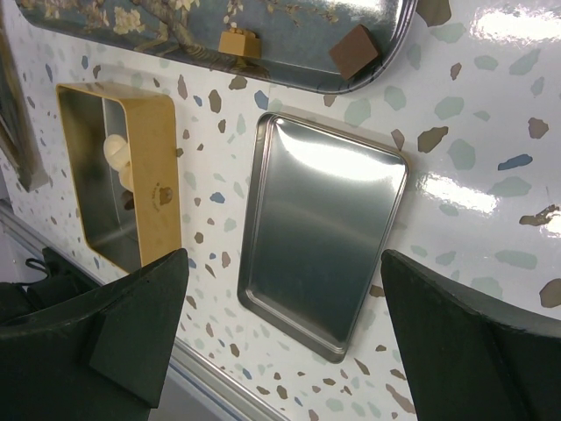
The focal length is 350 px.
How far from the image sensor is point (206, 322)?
1.361ft

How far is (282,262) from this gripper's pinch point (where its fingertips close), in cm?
16.1

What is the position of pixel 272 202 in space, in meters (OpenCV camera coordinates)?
(-0.013, -0.012, 0.291)

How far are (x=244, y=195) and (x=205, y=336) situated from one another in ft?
0.71

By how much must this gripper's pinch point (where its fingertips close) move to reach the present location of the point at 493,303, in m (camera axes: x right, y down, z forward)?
(0.054, 0.004, -0.062)

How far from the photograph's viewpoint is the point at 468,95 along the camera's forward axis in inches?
7.41

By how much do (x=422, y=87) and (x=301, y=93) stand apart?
3.25 inches

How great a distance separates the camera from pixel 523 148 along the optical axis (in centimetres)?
18.2

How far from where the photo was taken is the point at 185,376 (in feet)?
1.59

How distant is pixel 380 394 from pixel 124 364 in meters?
0.27

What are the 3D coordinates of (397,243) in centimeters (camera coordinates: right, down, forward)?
(7.7, 1.9, 24.2)

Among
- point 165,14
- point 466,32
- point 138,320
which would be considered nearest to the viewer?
point 138,320

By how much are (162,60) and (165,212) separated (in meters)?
0.14

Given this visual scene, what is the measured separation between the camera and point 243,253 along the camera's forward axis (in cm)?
32.3

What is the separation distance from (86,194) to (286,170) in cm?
26.1

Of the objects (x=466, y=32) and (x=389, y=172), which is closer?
(x=466, y=32)

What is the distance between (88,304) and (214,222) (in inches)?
10.28

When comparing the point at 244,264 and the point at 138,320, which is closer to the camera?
the point at 138,320

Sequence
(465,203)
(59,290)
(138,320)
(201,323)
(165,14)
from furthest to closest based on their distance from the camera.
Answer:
(59,290)
(201,323)
(165,14)
(465,203)
(138,320)

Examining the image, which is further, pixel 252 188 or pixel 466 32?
pixel 252 188

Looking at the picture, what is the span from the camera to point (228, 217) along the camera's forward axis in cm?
33.0

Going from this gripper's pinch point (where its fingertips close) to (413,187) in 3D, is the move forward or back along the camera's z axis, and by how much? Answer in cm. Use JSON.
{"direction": "forward", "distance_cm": 7.3}

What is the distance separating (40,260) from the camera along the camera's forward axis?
633 mm

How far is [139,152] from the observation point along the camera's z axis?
1.005 ft

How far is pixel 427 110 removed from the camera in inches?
7.98

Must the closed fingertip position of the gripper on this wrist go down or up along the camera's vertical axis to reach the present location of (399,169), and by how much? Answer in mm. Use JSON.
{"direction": "up", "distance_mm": 48}

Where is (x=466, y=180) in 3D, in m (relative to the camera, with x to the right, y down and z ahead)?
(0.107, -0.021, 0.204)
